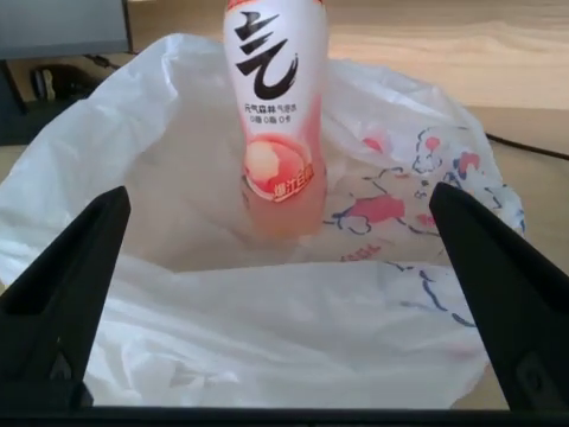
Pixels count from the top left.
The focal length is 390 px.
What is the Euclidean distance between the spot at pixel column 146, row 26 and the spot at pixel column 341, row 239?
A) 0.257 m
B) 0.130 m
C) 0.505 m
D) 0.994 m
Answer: C)
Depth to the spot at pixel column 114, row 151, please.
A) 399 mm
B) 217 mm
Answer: B)
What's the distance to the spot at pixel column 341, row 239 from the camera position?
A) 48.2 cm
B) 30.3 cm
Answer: B)
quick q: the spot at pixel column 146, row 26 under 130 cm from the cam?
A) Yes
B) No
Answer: A)
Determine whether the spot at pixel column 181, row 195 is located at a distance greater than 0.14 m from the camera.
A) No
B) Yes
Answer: B)
